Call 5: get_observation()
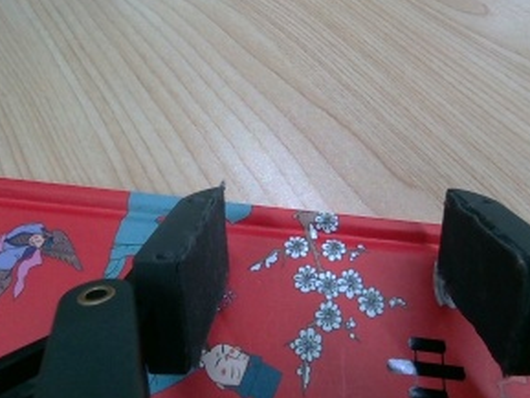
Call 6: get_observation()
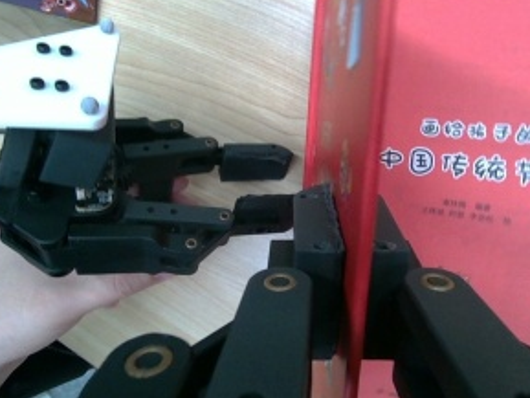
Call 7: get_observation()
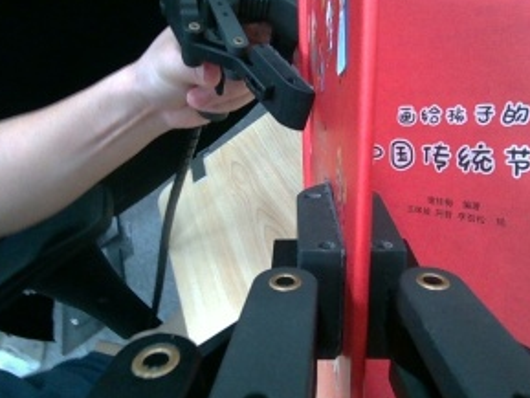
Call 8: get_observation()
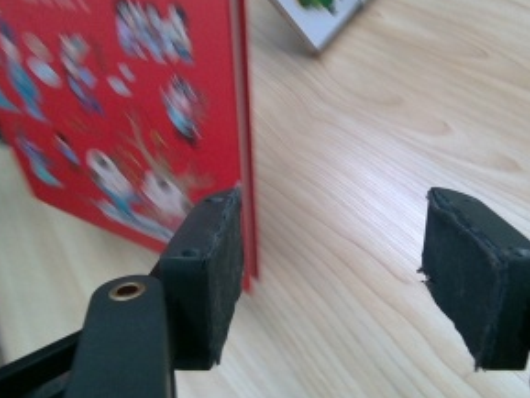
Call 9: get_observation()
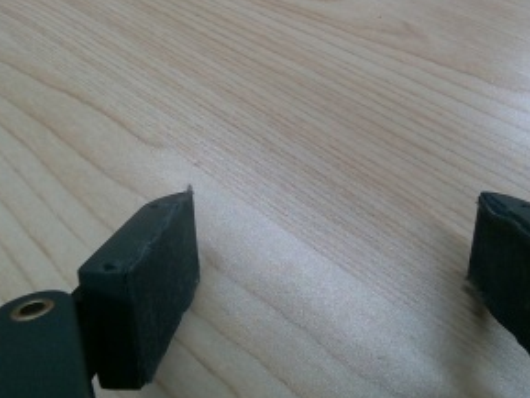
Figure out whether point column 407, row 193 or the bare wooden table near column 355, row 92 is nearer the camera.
Point column 407, row 193.
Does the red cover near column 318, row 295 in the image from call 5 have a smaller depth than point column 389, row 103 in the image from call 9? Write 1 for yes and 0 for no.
1
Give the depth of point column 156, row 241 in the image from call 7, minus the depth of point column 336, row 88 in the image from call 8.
1.323 metres.
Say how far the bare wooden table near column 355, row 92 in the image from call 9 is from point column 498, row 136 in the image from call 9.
~0.048 metres.
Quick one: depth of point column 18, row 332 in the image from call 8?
~0.345 metres.
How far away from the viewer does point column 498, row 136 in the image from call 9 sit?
~0.119 metres.
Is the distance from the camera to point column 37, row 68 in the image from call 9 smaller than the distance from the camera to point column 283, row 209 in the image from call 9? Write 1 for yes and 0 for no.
0
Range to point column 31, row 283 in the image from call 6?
~0.194 metres.
